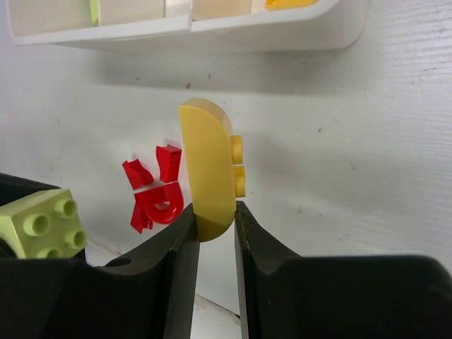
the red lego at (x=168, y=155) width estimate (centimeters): 2
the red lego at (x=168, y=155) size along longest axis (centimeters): 4
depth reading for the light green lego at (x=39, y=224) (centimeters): 12
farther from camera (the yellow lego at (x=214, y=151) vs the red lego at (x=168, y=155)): red lego
